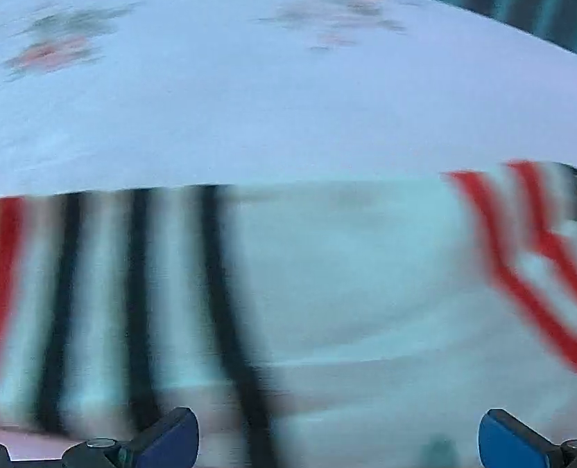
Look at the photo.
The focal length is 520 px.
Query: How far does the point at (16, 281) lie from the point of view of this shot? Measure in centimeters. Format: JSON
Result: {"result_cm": 21.0}
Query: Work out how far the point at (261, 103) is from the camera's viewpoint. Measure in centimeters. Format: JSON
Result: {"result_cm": 32.3}
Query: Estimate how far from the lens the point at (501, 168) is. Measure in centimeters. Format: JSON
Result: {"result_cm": 27.4}
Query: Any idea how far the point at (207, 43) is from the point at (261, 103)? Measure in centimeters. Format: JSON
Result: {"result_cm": 9.5}
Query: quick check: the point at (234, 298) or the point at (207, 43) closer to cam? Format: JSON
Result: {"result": "point at (234, 298)"}
